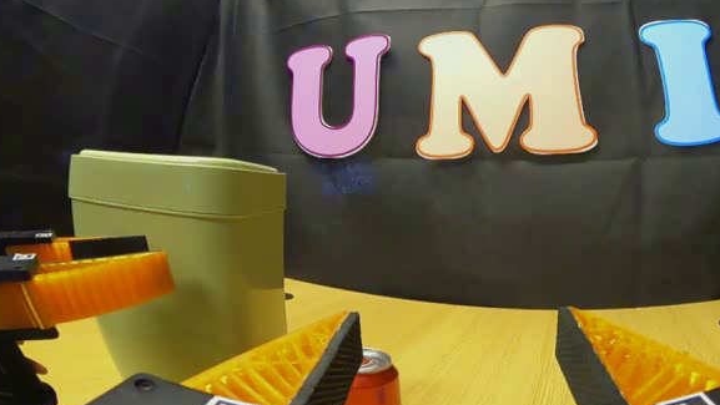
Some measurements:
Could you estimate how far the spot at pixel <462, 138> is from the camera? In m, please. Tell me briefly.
Along the camera's viewing axis, the spot at pixel <462, 138> is 0.742m out.
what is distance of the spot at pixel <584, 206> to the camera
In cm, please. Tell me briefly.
Looking through the camera, the spot at pixel <584, 206> is about 62.1cm away.
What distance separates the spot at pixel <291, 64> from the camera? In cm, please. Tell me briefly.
From where the picture was taken, the spot at pixel <291, 64> is about 98.2cm away.
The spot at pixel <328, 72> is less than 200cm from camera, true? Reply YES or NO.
YES
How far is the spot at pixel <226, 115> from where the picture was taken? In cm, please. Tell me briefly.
The distance from the camera to the spot at pixel <226, 115> is 107.1cm.
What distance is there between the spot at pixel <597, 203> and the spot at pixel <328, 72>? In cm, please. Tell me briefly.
The spot at pixel <597, 203> and the spot at pixel <328, 72> sit about 69.1cm from each other.
